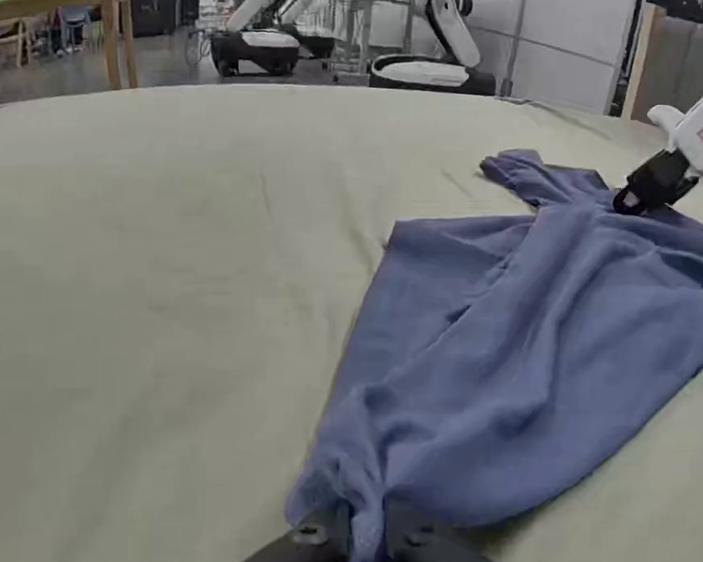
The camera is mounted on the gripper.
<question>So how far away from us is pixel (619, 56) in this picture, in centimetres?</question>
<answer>227.5</answer>
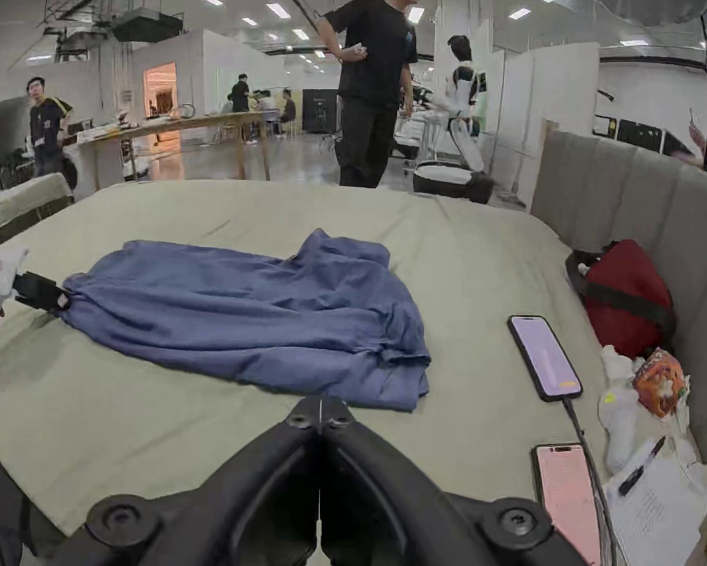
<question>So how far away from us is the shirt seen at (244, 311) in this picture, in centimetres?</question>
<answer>37.4</answer>
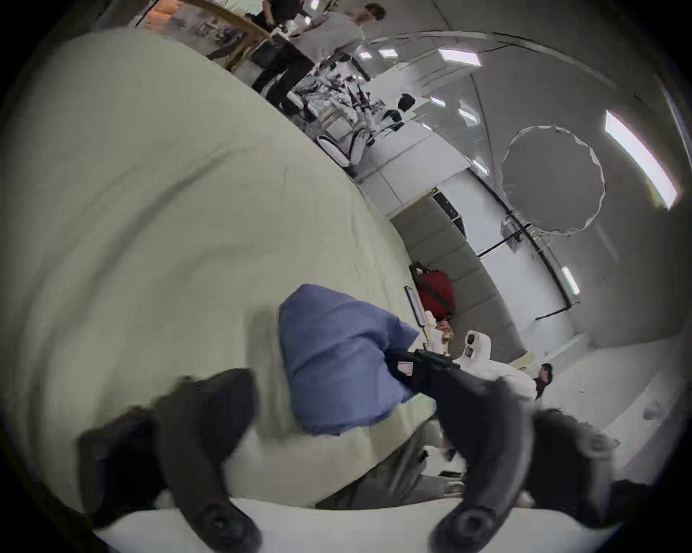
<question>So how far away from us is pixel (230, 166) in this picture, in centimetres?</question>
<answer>24.0</answer>
